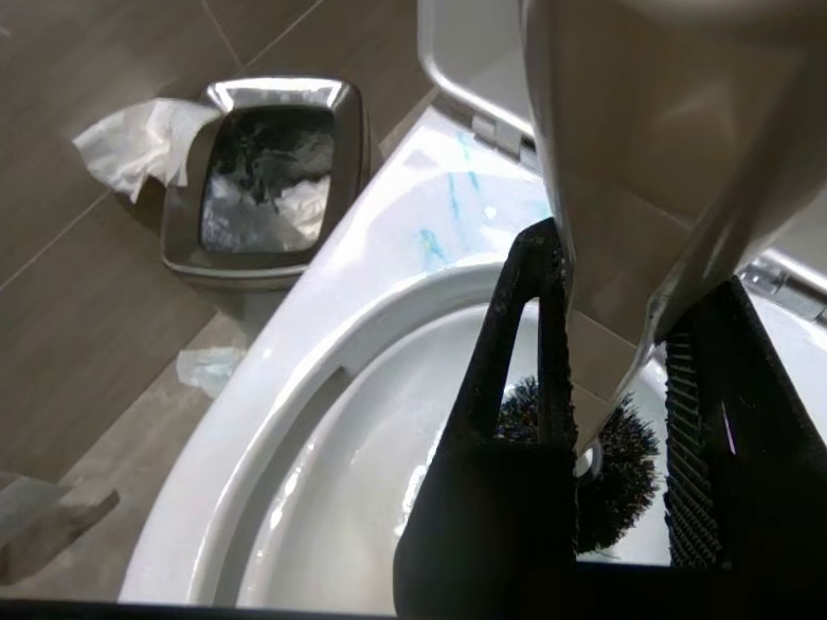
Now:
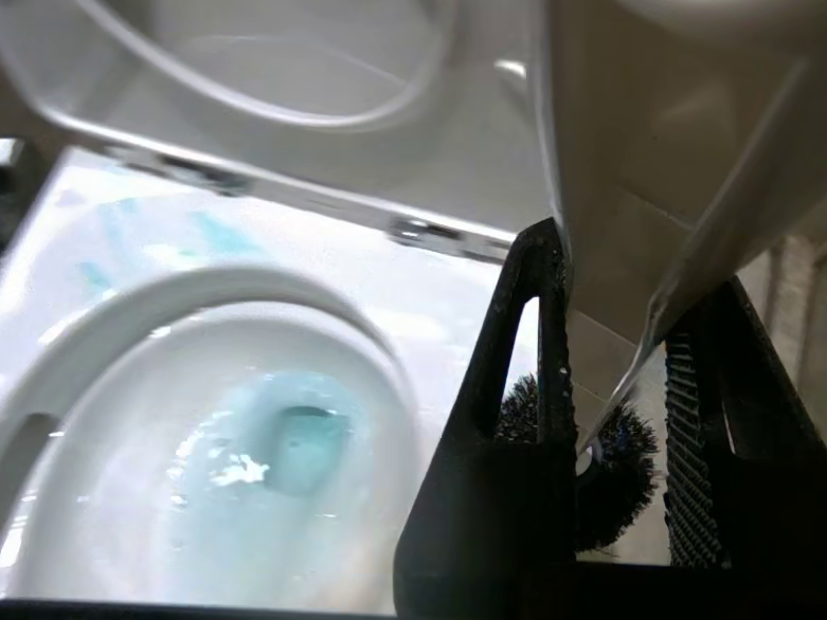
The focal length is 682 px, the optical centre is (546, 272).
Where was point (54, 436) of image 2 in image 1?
[345, 391]
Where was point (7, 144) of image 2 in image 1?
[338, 88]
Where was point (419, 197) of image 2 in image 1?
[802, 249]
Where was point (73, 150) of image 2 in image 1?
[429, 112]
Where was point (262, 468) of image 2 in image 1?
hidden
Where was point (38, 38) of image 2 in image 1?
[465, 1]
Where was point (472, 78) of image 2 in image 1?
out of view
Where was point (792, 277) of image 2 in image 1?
out of view
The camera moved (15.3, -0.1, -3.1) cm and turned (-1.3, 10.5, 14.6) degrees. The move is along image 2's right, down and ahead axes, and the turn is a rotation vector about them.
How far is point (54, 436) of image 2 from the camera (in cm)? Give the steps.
Same point in image 1: (345, 391)
Lens distortion: too large to triangulate
Depth by eye ≈ 48.5 cm
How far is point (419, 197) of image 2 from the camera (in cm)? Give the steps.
Same point in image 1: (802, 249)
Lens distortion: small
Corrected for the turn = (802, 249) rotated by (1.3, -10.5, -14.6) degrees = (654, 190)
Shift in x = 654 - 419 = 235 px
Pixels from centre = 654 - 546 = 108 px
Depth = (focal length · move right - pixels from centre · move ahead) / shift = (682 · 15.3 - 108 · (-3.1)) / 235 = (10434.6 - (-334.8)) / 235 = 10769.4 / 235 = 45.8 cm
